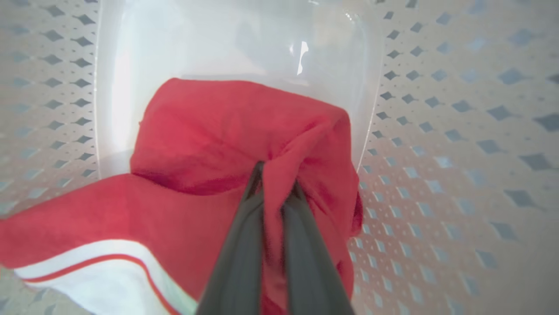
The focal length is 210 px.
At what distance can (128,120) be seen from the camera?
0.551 ft

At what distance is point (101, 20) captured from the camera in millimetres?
134

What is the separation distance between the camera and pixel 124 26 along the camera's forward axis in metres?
0.144

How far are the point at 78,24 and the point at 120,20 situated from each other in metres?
0.027

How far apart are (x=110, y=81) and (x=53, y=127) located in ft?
0.159

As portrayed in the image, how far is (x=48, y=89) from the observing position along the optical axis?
119 mm

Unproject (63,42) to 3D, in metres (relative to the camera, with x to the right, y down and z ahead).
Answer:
(-0.128, -0.064, 0.118)

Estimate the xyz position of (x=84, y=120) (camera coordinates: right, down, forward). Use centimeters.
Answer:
(-13.9, -2.1, 14.6)

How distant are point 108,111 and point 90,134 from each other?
0.070ft

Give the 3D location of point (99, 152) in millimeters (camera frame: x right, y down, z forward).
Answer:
(-139, 1, 160)

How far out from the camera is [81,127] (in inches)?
5.72

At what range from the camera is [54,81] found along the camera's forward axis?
12.1 centimetres

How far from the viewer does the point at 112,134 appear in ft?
0.540

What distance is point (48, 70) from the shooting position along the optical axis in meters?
0.116

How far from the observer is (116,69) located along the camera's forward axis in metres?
0.153

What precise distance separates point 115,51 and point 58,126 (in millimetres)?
63
